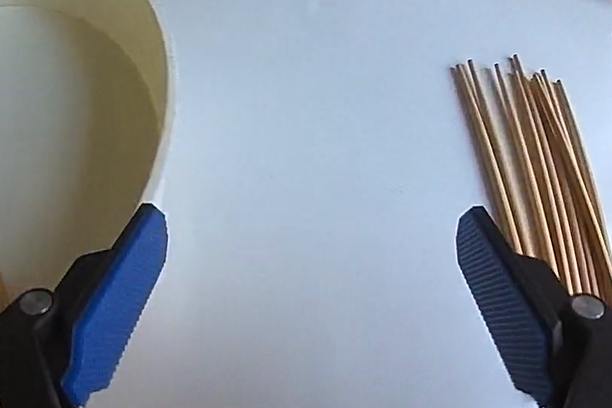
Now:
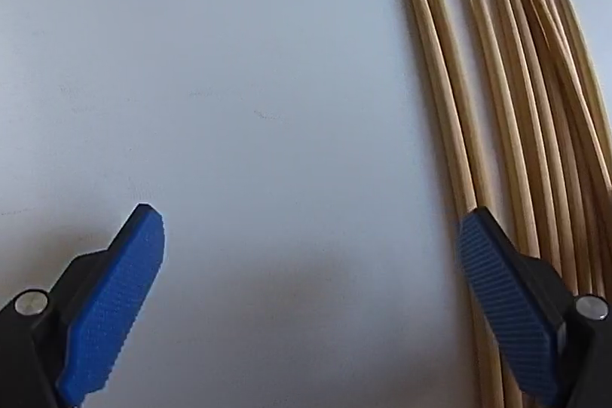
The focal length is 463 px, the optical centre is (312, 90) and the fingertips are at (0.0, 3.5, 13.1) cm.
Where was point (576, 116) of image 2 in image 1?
[578, 197]
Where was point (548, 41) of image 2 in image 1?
[557, 141]
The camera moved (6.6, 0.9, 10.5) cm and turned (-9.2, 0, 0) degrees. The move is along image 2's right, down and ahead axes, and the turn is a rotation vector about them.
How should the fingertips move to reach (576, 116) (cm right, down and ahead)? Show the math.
In image 1: (578, 197)
Lens distortion: too large to triangulate
Depth by eye ≈ 17.5 cm
Right of the camera ≈ 11.3 cm
Down from the camera ≈ 1.1 cm
From the fingertips = (right, down, depth) − fingertips = (11.3, 1.1, 17.5) − (0.0, 3.5, 13.1) = (11.3, -2.4, 4.4) cm
Between the fingers? no
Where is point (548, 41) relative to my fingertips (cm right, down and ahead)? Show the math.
In image 1: (557, 141)
Lens distortion: too large to triangulate
Depth by eye ≈ 19.8 cm
Right of the camera ≈ 11.2 cm
Down from the camera ≈ -2.3 cm
From the fingertips = (right, down, depth) − fingertips = (11.2, -2.3, 19.8) − (0.0, 3.5, 13.1) = (11.2, -5.8, 6.7) cm
Between the fingers? no
